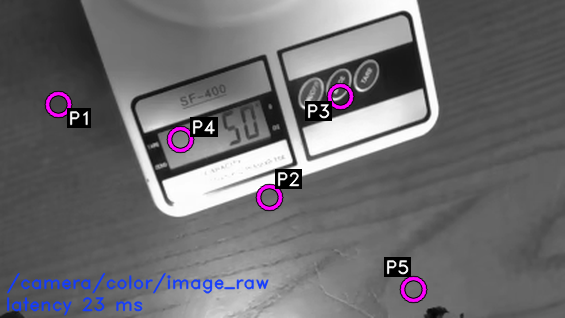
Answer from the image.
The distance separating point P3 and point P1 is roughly 14.1 centimeters.
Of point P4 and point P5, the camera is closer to point P4.
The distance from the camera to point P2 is 23.4 centimeters.
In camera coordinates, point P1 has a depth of 21.2 centimeters.
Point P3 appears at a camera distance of 22.1 centimeters.
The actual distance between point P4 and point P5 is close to 15.4 centimeters.
